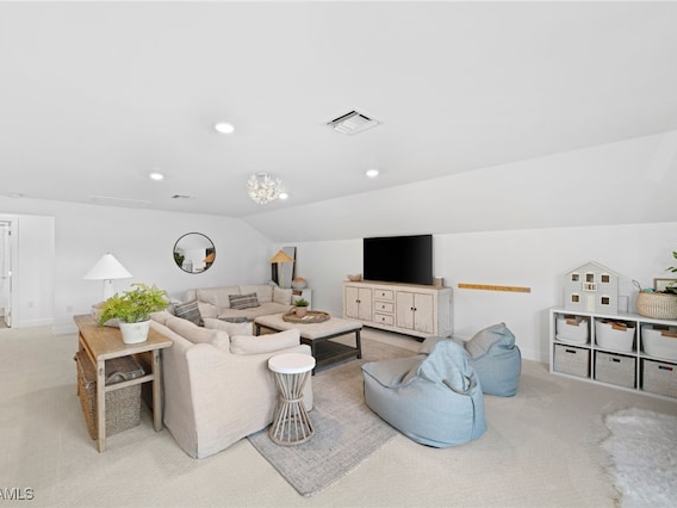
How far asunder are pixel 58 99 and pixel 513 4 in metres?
2.60

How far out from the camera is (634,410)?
9.44 ft

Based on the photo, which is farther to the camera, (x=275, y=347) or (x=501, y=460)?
(x=275, y=347)

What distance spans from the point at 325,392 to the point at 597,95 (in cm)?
317

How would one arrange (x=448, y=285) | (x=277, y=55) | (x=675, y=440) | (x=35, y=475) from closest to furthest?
(x=277, y=55), (x=35, y=475), (x=675, y=440), (x=448, y=285)

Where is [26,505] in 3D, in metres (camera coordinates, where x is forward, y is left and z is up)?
(1.77, 1.75, -1.41)

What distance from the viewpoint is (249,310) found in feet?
19.1

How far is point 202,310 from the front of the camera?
466 cm

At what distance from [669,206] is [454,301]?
2606 millimetres

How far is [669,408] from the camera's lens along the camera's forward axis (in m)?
2.94

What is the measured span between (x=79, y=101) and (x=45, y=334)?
213 inches

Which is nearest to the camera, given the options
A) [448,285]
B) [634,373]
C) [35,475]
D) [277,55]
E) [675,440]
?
[277,55]

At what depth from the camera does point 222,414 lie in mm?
2296

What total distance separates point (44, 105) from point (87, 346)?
1.82 meters

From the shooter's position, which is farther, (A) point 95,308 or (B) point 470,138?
(A) point 95,308

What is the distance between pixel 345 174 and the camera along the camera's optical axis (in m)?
3.87

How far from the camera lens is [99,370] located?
2220 mm

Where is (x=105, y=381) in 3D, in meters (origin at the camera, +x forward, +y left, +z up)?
(2.34, 1.72, -0.94)

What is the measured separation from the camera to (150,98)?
79.2 inches

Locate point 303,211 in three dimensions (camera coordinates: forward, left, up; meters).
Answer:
(6.00, 0.67, 0.79)

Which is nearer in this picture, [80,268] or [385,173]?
[385,173]

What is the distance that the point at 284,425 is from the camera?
252 centimetres

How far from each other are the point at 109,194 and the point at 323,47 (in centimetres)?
489
